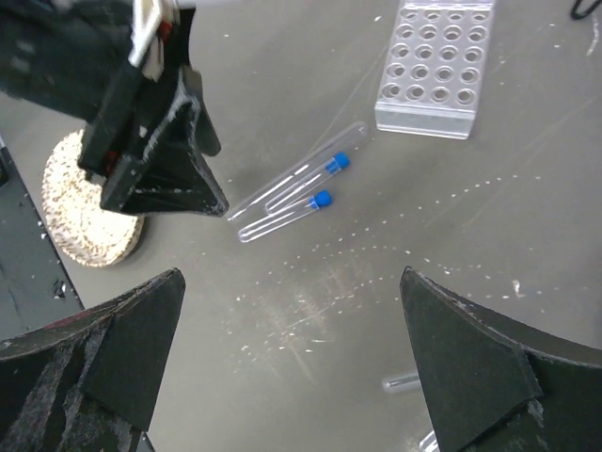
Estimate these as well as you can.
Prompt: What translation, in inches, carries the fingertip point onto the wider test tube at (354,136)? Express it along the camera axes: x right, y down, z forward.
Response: (2.0, -4.1, 7.1)

